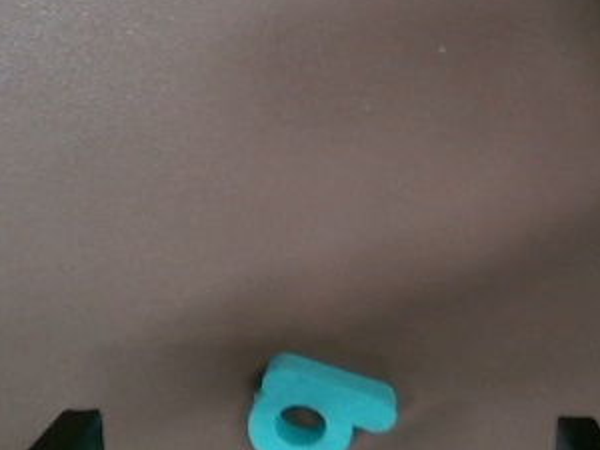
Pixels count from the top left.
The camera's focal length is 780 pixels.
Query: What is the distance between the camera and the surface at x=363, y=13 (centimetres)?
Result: I'd estimate 16 centimetres.
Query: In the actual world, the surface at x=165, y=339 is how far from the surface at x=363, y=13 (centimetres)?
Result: That's roughly 9 centimetres.
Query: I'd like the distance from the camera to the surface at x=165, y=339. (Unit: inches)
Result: 7 inches.
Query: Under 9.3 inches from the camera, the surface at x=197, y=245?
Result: yes
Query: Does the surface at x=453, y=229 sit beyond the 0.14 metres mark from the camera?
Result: yes
